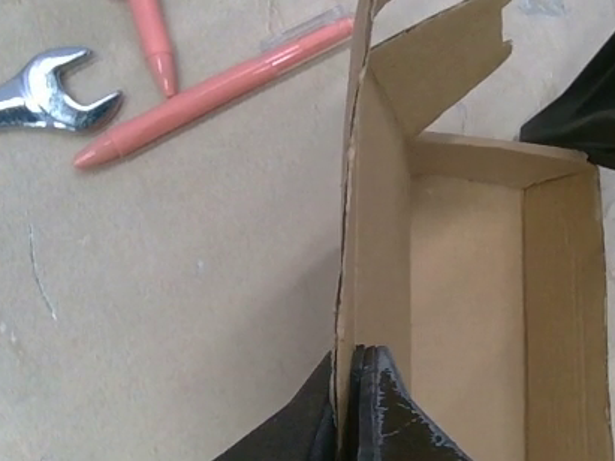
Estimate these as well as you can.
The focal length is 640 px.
Prompt: From this vantage point, how far off is pixel (x=24, y=71), in inches?
Response: 10.1

Prompt: Range to pixel (x=205, y=225), in inches?
Response: 10.8

Prompt: Let me know the depth of pixel (x=20, y=54). Report lengths in inches.
Response: 10.3

Prompt: Kindly provide the distance between pixel (x=288, y=51) and pixel (x=217, y=400). Report lengths in inches.
Response: 5.9

